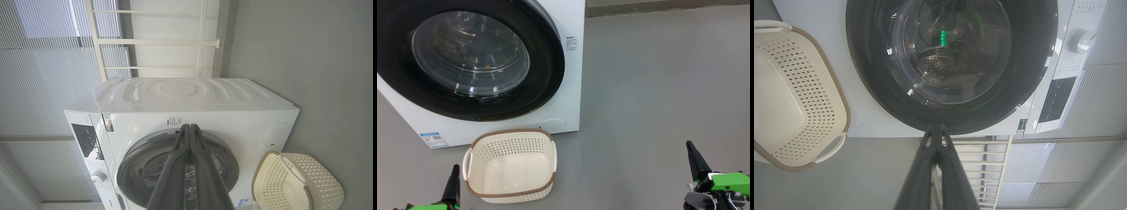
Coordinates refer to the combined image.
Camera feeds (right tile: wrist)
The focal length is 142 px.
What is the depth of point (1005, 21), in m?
0.301
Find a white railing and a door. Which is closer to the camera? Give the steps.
White railing: pixel (981, 163), depth ≈ 154.1 cm
Door: pixel (870, 76), depth ≈ 34.6 cm
Compare the depths: 34.6 < 154.1
Closer: door
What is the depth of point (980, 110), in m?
0.389
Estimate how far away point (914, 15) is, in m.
0.332
